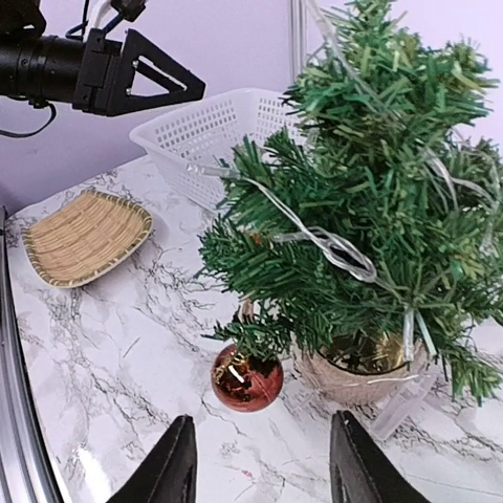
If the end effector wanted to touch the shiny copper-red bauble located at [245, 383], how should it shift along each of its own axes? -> 0.9 cm left / 7.5 cm down / 8.9 cm forward
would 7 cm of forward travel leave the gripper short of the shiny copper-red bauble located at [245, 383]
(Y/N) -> Y
